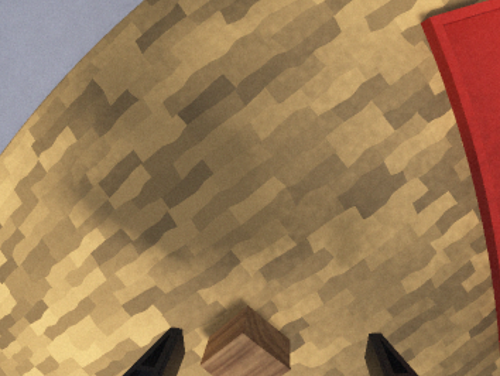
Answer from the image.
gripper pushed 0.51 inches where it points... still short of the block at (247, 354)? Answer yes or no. Yes.
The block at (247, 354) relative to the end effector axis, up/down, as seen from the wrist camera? Down: 1.1 inches.
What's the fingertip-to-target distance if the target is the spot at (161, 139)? About 4.0 inches.
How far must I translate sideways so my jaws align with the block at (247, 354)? Left: 0.5 inches.
